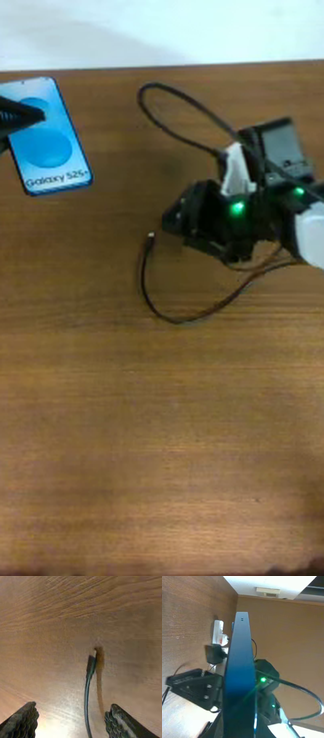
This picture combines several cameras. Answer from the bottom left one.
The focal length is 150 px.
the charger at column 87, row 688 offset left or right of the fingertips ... 1.6 cm right.
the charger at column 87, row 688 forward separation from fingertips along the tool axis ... 6.8 cm.
